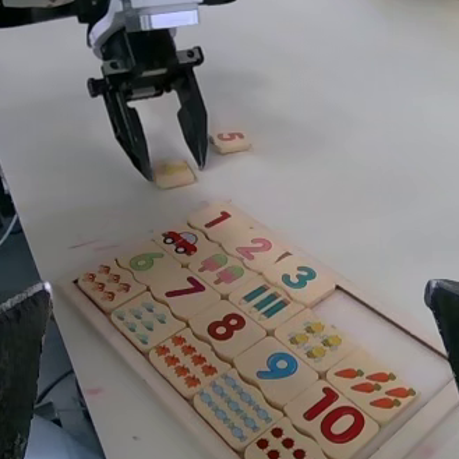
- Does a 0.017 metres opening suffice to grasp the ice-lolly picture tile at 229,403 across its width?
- No.
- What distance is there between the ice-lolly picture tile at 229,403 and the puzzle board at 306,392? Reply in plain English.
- Looks like 0.036 metres.
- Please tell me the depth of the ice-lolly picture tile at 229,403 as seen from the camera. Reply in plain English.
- 0.253 metres.
